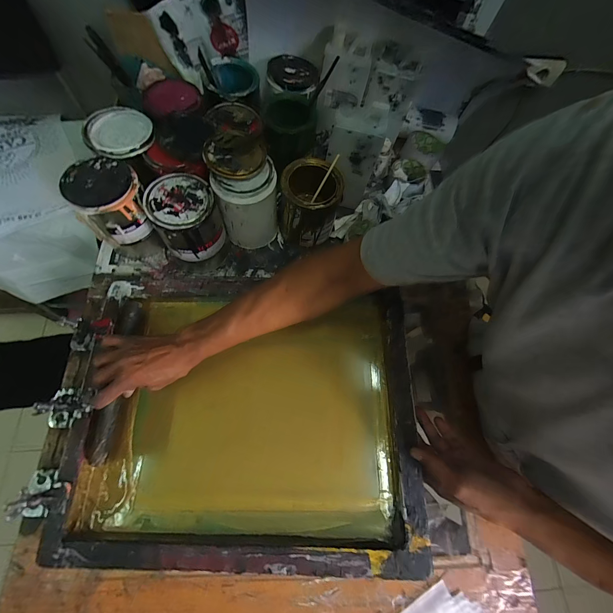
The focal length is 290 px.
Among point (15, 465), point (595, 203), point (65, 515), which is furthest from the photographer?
point (15, 465)

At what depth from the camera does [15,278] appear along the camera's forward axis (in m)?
0.737

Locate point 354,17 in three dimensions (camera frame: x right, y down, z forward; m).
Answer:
(0.082, -0.491, 0.490)

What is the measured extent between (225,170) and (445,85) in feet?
1.637

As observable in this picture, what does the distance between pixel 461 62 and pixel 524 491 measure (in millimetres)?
743

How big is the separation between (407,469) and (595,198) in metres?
0.364

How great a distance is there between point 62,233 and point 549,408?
95.2cm

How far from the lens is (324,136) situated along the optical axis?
2.184 feet

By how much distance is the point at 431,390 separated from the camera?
20.99 inches

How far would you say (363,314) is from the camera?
1.583ft

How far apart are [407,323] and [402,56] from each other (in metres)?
0.501

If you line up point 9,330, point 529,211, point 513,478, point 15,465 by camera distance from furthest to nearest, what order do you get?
point 9,330
point 15,465
point 513,478
point 529,211

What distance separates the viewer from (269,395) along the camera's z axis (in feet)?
1.583

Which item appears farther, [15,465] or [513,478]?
[15,465]

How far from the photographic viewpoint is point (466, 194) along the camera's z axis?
22.0 cm

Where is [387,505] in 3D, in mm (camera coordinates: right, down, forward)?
(112, 277, 401)

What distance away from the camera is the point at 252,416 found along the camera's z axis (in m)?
0.470

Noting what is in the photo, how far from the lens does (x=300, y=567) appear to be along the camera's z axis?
0.359 metres

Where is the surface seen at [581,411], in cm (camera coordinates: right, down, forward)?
(20.9, 8.0, 21.9)

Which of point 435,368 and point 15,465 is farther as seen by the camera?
point 15,465

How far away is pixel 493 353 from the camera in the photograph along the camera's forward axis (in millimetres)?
307

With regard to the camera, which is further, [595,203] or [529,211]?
[529,211]

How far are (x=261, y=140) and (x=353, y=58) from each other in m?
0.255
